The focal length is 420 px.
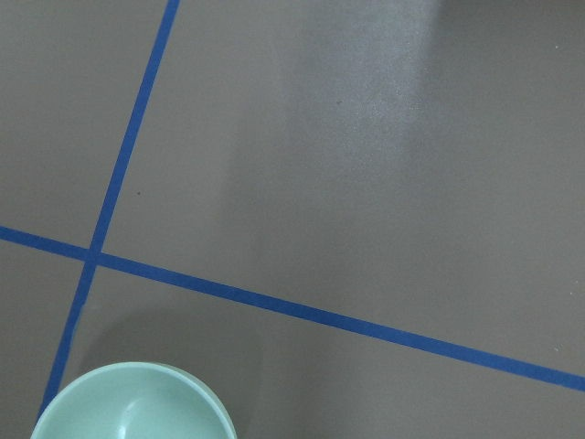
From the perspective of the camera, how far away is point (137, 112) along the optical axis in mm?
342

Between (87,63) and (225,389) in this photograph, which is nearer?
(225,389)

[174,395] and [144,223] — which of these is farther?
[144,223]

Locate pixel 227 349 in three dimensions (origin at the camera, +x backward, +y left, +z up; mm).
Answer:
(-316, 49, -99)

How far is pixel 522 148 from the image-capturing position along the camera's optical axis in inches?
12.68

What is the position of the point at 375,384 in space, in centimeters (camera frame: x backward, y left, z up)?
(-30.7, -6.0, -12.1)

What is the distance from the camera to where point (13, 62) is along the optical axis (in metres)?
0.353

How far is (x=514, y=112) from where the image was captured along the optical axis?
0.325 m

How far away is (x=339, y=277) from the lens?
318mm

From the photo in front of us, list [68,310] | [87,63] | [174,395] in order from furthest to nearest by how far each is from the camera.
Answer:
[87,63] > [68,310] > [174,395]

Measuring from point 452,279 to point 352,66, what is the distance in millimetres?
183

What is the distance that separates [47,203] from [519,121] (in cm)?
37.6

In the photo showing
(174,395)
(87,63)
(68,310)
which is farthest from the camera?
(87,63)

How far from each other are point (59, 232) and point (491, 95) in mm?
356

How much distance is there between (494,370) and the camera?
0.998 feet

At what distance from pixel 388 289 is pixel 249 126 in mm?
166

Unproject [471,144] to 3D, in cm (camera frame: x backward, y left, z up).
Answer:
(-32.5, -13.7, 5.7)

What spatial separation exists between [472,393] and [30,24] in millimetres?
460

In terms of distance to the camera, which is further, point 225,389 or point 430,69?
point 430,69

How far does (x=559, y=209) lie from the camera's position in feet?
1.034

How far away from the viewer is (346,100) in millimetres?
334

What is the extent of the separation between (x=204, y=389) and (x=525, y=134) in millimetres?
296

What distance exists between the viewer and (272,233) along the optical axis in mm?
325
